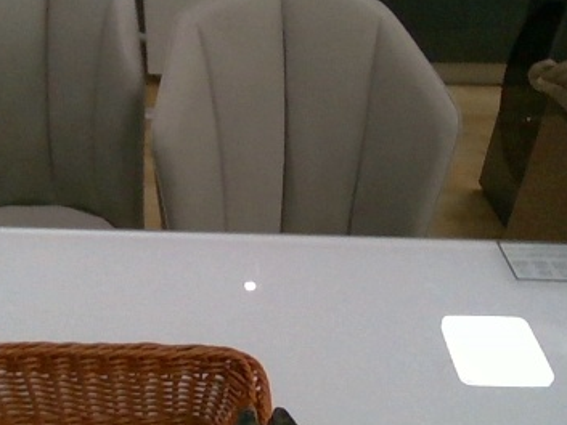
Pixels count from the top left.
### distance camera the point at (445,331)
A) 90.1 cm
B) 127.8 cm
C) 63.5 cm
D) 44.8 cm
C

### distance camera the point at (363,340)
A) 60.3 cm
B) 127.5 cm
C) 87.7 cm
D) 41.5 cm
A

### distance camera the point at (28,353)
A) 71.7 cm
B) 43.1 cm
B

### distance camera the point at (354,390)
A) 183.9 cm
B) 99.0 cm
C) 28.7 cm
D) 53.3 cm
D

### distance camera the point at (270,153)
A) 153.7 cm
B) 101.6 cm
B

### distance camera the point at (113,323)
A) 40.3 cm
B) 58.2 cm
B

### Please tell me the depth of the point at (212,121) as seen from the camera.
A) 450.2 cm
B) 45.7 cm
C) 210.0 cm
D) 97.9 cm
D

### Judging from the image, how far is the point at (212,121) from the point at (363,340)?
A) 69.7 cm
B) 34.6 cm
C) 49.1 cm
C

